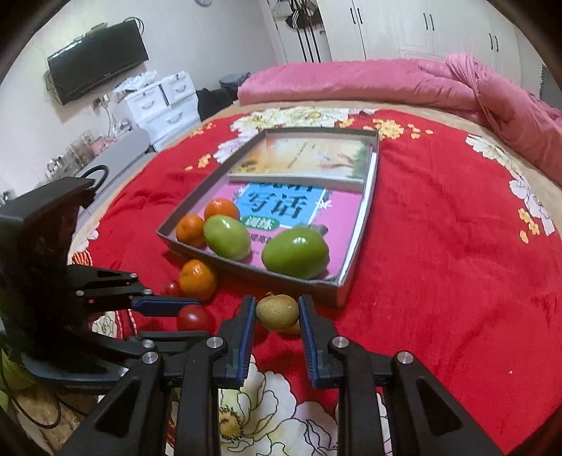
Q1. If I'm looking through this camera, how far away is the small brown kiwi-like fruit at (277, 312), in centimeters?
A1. 11

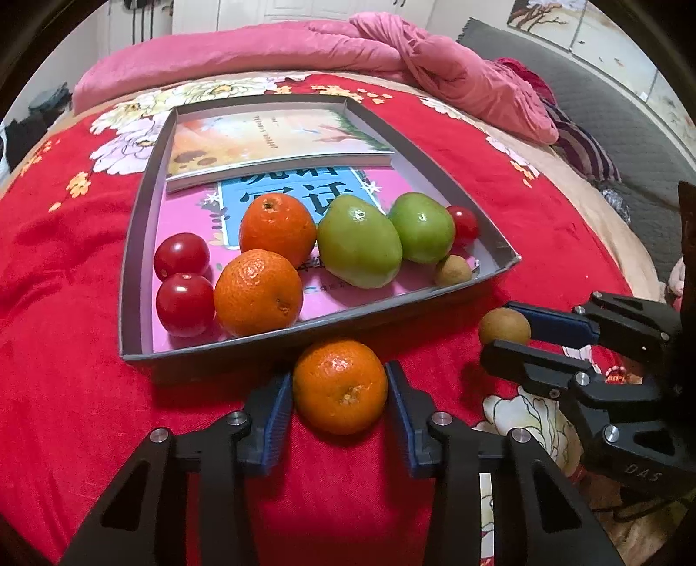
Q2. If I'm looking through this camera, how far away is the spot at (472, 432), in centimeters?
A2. 7

